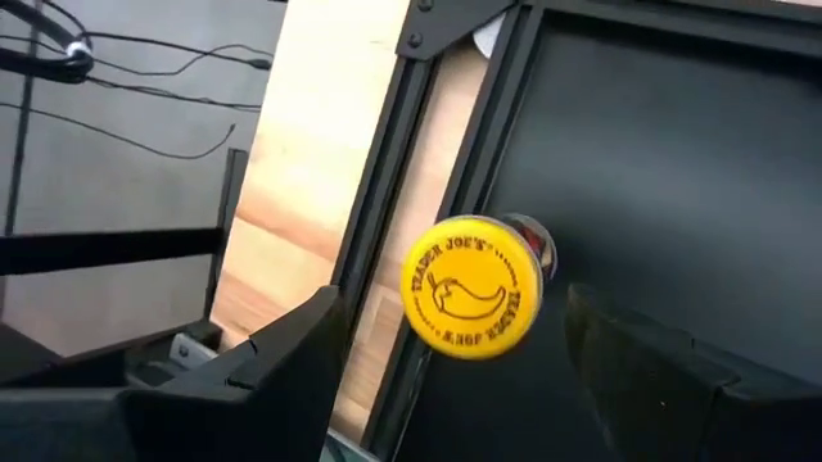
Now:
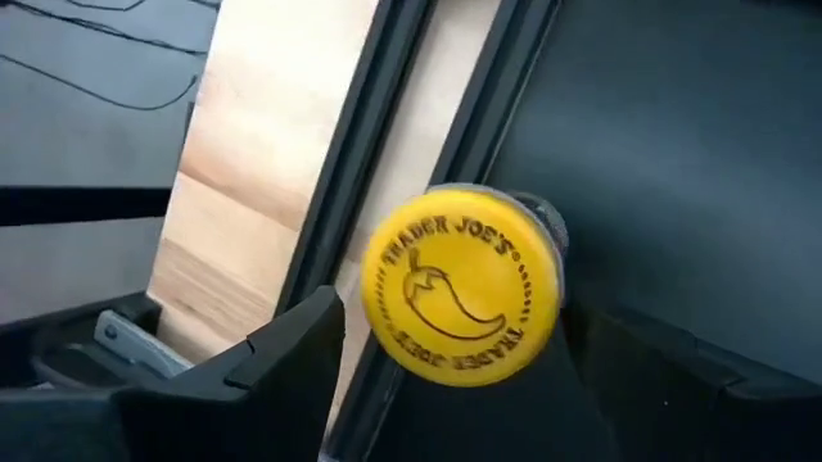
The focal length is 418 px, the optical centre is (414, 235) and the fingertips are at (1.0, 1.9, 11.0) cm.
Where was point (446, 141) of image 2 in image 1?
[449, 181]
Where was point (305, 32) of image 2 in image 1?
[335, 101]
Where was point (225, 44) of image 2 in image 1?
[273, 112]
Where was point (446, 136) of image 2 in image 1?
[449, 177]
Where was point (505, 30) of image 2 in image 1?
[491, 90]
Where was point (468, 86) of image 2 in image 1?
[464, 137]
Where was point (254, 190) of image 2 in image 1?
[299, 230]
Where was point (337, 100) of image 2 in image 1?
[362, 153]
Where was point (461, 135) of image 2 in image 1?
[461, 175]
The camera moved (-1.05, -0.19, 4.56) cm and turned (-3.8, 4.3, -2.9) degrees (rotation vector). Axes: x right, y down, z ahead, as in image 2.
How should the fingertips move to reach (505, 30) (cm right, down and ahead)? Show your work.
Match in image 1: (491, 90)
Lens distortion: small
Corrected for the turn = (491, 90) rotated by (3.8, -4.3, 2.9) degrees = (468, 63)
Disparity in x = 468 - 505 = -37 px
Pixels from centre = 468 - 414 = 54 px
Depth = (focal length * move right - pixels from centre * move ahead) / disparity = (418 * (-1.05) - 54 * 4.56) / (-37) = (-438.9 - 246.24) / (-37) = -685.14 / (-37) = 18.5 cm
Right of the camera = (x - centre x) * depth / focal length = (505 - 414) * 18.5 / 418 = 4.0 cm
Down from the camera = (y - centre y) * depth / focal length = (30 - 235) * 18.5 / 418 = -9.1 cm
From the fingertips = (right, down, depth) - fingertips = (4.0, -9.1, 18.5) - (1.0, 1.9, 11.0) = (3.0, -11.0, 7.5) cm
Would closing now pinch that exact spot? no
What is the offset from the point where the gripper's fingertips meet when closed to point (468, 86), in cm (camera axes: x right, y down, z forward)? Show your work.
Match in image 1: (464, 137)
Lens distortion: small
Corrected for the turn = (464, 137) rotated by (3.8, -4.3, 2.9) degrees = (439, 110)
Disparity in x = 439 - 468 = -29 px
Pixels from centre = 439 - 414 = 25 px
Depth = (focal length * move right - pixels from centre * move ahead) / disparity = (418 * (-1.05) - 25 * 4.56) / (-29) = (-438.9 - 114) / (-29) = -552.9 / (-29) = 19.1 cm
Right of the camera = (x - centre x) * depth / focal length = (468 - 414) * 19.1 / 418 = 2.5 cm
Down from the camera = (y - centre y) * depth / focal length = (86 - 235) * 19.1 / 418 = -6.8 cm
From the fingertips = (right, down, depth) - fingertips = (2.5, -6.8, 19.1) - (1.0, 1.9, 11.0) = (1.5, -8.7, 8.1) cm
Would closing now pinch that exact spot? no
